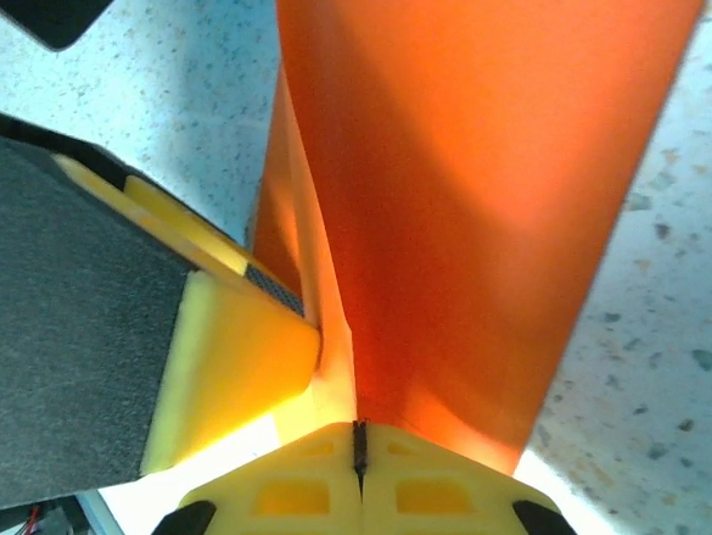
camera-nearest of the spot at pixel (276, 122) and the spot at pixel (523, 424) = spot at pixel (523, 424)
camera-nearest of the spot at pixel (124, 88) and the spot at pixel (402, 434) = spot at pixel (402, 434)
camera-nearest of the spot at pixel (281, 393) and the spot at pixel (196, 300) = spot at pixel (196, 300)
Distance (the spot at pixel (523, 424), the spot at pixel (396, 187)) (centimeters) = 5.8
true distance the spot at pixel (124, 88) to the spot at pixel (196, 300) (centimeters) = 17.1
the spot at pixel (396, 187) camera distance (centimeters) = 11.1
